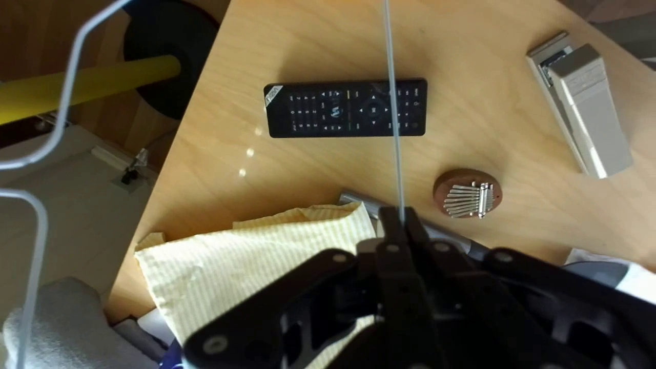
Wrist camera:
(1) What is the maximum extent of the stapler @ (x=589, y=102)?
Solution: 13.7 cm.
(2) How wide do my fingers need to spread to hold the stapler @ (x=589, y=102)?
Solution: 5.6 cm.
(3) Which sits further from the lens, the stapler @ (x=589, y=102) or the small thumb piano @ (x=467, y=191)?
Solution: The small thumb piano.
